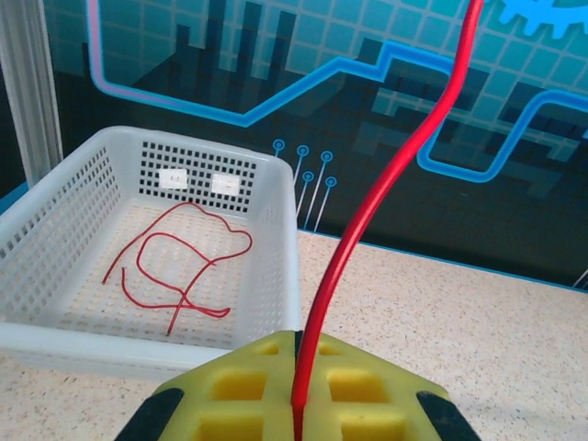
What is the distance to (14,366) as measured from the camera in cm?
31.1

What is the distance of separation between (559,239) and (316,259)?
0.43 m

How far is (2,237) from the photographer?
295 millimetres

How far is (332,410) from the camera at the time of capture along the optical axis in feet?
0.19

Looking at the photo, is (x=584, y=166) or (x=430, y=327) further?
(x=584, y=166)

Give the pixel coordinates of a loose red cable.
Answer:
[175, 265]

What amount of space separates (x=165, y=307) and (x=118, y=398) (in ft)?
0.33

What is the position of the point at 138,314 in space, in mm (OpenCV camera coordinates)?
(-165, 100, 377)

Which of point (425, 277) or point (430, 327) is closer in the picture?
point (430, 327)

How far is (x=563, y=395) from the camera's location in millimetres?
431

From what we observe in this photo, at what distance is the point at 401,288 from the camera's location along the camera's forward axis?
20.59 inches

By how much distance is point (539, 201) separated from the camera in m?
0.57

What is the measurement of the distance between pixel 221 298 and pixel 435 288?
12.79 inches

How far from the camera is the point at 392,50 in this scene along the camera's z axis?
45.3cm

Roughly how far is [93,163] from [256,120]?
220mm

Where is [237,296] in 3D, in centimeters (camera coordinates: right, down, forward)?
(-6.8, 9.1, 42.9)

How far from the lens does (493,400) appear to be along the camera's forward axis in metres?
0.40
